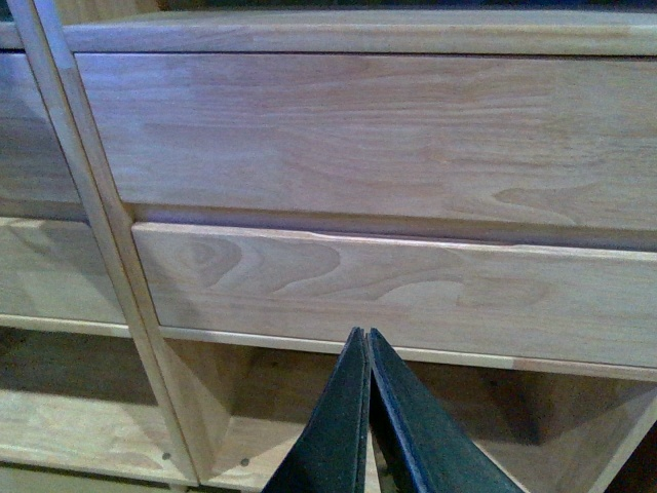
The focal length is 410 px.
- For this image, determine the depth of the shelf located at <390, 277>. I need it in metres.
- 0.393 m.
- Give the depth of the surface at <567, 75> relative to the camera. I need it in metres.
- 0.276 m.
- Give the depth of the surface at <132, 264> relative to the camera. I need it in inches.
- 16.8 in.
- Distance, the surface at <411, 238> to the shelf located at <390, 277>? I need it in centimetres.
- 4.5 cm.
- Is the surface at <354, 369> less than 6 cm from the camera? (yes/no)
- No.
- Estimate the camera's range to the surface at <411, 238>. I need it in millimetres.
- 373 mm.
